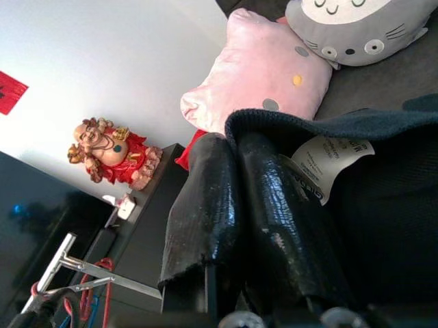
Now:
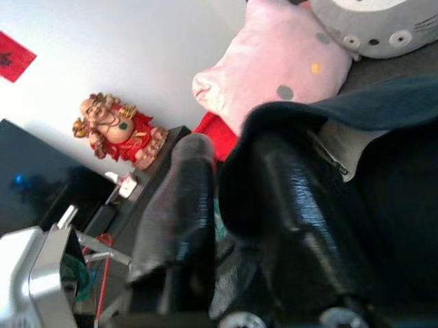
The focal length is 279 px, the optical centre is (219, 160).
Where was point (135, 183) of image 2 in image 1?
[133, 204]
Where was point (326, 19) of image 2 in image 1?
[303, 33]
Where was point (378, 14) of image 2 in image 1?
[350, 26]
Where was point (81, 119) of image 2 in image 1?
[76, 145]
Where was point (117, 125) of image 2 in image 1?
[111, 148]
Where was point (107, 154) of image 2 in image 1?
[103, 178]
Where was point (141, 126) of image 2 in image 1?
[135, 147]
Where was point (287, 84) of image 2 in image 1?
[271, 97]
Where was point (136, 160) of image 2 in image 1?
[133, 181]
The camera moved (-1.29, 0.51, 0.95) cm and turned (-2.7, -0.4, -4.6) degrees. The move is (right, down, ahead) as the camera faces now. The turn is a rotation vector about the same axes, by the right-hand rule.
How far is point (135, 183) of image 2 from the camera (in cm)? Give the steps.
Same point in image 1: (133, 204)
Lens distortion: small
Without the rotation = (133, 204) rotated by (2.7, 0.4, 4.6) degrees = (133, 184)
Shift in x = 133 - 135 = -2 px, too small to triangulate
Depth: about 145.2 cm
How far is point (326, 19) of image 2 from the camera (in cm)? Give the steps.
Same point in image 1: (303, 33)
Lens distortion: small
Without the rotation = (303, 33) rotated by (2.7, 0.4, 4.6) degrees = (318, 24)
Shift in x = 318 - 326 = -8 px, too small to triangulate
Depth: about 54.2 cm
